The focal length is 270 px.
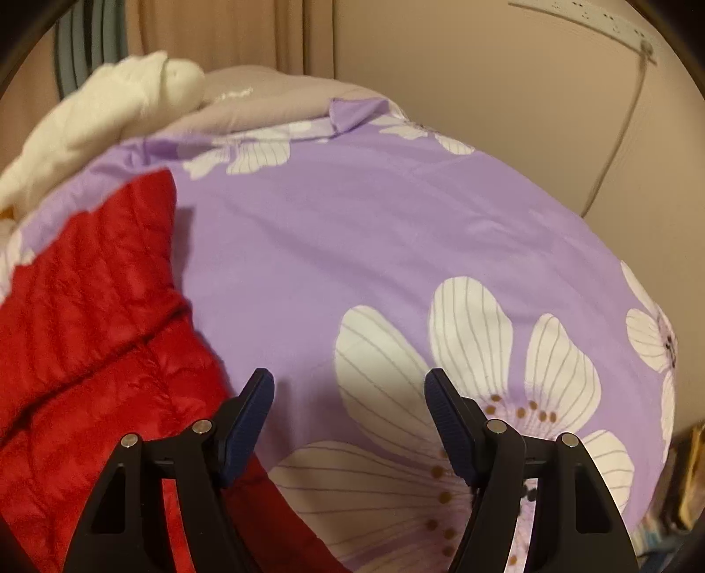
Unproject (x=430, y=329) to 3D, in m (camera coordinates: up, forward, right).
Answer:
(-0.016, 0.155, 0.046)

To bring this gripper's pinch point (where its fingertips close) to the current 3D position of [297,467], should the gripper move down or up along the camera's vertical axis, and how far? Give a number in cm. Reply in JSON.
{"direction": "down", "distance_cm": 4.1}

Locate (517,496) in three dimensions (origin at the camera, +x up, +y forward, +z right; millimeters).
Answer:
(-47, 44, 40)

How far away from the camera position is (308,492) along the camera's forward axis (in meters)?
0.101

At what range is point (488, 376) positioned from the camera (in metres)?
0.136

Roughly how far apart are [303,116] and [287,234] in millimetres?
308

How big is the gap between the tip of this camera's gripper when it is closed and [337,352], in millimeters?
21

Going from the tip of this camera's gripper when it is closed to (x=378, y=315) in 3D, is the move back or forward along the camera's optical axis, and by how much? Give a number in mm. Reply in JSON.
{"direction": "forward", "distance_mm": 30}

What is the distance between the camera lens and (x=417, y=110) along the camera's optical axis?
781 millimetres

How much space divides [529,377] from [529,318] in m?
0.044

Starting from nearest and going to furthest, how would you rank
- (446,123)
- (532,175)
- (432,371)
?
(432,371), (532,175), (446,123)

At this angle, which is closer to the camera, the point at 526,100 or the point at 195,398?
the point at 195,398

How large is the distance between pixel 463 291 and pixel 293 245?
12.6 centimetres

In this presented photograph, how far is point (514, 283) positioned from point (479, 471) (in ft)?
0.505

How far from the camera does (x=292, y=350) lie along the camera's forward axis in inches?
5.74

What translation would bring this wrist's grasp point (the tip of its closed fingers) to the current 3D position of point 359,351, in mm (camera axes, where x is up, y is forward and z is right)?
(10, 16, 3)

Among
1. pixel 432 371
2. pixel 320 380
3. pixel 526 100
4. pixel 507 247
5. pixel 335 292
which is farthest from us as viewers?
pixel 526 100

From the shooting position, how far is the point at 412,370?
0.138 m

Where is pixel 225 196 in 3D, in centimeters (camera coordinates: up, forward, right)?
(11.1, 24.6, -13.4)

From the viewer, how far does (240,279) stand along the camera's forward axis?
0.177 meters

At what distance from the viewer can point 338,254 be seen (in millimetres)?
190

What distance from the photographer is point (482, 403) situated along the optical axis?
0.125 m

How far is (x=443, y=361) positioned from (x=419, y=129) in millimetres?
375

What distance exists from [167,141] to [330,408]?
1.364 ft

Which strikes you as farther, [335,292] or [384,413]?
[335,292]

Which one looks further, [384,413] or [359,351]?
[359,351]

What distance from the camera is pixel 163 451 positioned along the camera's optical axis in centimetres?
6.1
